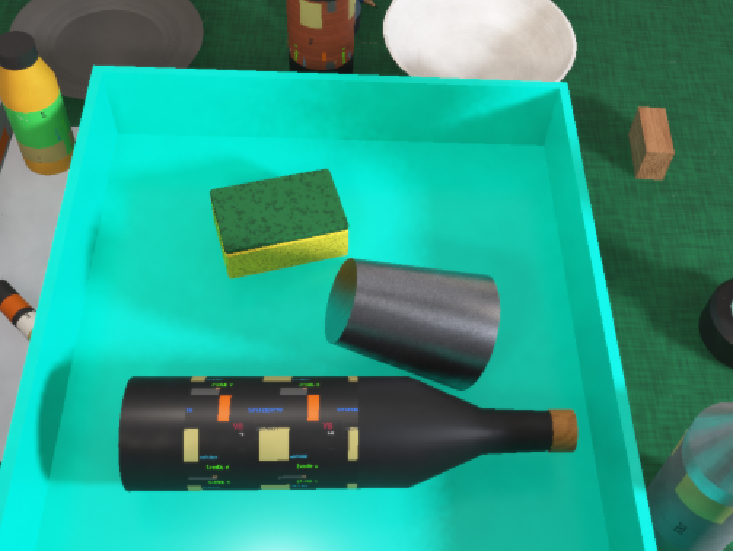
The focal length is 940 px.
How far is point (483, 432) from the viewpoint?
2.083ft

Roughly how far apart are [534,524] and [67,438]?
333mm

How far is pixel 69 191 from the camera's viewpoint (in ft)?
2.359

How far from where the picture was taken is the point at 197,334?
735mm

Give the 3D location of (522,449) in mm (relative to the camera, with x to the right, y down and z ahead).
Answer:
(107, 120, 643)

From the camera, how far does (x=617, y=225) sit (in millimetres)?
818

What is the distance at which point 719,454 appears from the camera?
55.4 centimetres

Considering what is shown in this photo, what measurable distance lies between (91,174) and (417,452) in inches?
13.83

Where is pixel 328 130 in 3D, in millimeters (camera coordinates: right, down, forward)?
(-34, -130, 850)

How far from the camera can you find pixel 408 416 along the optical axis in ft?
2.019

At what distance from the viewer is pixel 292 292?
76.0 cm

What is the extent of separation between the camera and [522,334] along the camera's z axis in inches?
29.30

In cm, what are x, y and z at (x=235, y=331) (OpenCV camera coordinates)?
(-10.1, 4.3, 73.7)

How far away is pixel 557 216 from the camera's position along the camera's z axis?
2.656ft
